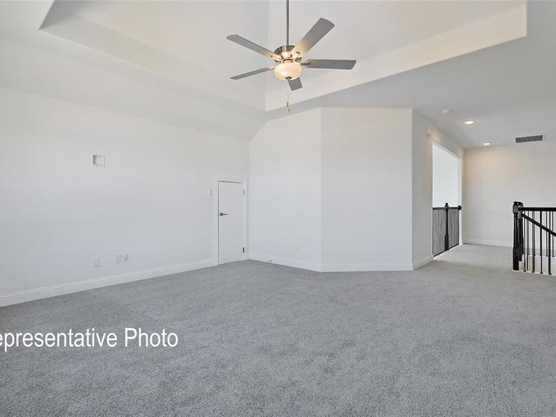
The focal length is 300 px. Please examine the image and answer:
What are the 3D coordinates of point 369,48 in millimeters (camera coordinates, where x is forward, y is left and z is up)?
(3970, -1187, 2082)

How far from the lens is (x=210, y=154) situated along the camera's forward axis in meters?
5.92

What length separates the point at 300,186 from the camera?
5.71 m

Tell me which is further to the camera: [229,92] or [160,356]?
[229,92]

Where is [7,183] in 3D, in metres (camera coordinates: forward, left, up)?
(3.62, 3.25, 0.30)

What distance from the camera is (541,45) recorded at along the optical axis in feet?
10.7

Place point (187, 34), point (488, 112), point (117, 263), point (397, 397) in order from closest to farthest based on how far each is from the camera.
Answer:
point (397, 397)
point (187, 34)
point (117, 263)
point (488, 112)

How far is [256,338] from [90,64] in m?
3.70

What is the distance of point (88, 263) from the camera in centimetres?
430

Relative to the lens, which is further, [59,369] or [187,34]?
[187,34]

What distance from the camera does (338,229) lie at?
5.39m

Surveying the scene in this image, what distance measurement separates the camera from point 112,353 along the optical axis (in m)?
2.42

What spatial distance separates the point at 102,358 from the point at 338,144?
4.52m

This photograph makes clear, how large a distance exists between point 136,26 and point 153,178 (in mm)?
2258

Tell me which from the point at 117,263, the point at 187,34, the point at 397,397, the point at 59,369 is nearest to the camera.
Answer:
the point at 397,397

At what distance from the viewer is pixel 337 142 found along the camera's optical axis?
539cm

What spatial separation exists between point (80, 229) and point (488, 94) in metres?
6.26

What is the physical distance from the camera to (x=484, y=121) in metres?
6.05

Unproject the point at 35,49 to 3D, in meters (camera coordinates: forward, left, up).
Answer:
(3.31, 2.66, 1.74)

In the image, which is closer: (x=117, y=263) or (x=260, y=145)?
(x=117, y=263)

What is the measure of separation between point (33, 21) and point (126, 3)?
913mm

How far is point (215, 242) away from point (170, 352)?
3.58 m

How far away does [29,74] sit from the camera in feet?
11.6
